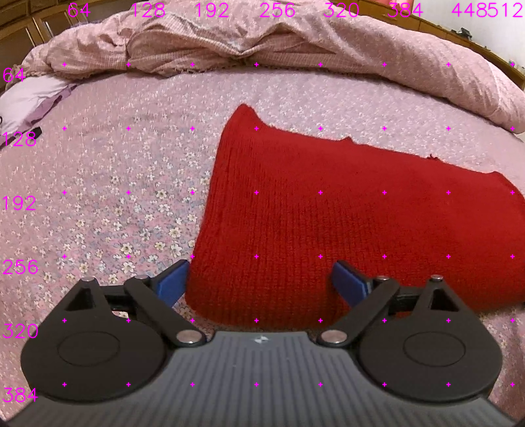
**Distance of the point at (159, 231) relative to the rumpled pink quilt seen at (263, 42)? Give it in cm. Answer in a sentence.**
A straight line from the rumpled pink quilt seen at (263, 42) to the point at (159, 231) would be 46.4 cm long.

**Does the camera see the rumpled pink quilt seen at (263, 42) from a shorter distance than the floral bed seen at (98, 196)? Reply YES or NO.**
NO

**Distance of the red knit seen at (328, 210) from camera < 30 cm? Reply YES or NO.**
YES

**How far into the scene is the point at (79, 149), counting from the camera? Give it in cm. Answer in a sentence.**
The point at (79, 149) lies at roughly 29.0 cm from the camera.

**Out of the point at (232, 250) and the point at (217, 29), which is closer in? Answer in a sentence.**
Of the two, the point at (232, 250) and the point at (217, 29), the one nearest the camera is the point at (232, 250).

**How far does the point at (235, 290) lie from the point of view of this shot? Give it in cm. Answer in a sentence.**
The point at (235, 290) has a depth from the camera of 13.7 cm.

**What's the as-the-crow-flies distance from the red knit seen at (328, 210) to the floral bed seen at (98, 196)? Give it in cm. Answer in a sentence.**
distance from the red knit seen at (328, 210) to the floral bed seen at (98, 196) is roughly 23.8 cm

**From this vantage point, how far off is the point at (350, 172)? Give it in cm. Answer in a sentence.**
Relative to the camera, the point at (350, 172) sits at a depth of 21.8 cm.

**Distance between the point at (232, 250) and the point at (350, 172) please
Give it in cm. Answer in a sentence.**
The actual distance between the point at (232, 250) and the point at (350, 172) is close to 13.4 cm.

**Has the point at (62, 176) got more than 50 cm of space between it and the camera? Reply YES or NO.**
NO

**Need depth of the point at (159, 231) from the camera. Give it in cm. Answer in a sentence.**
Along the camera's viewing axis, the point at (159, 231) is 20.6 cm out.

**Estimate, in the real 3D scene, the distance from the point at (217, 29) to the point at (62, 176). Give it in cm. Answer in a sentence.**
The point at (217, 29) and the point at (62, 176) sit about 45.6 cm from each other.

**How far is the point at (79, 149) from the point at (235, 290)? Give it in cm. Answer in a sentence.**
The point at (79, 149) and the point at (235, 290) are 33.5 cm apart.

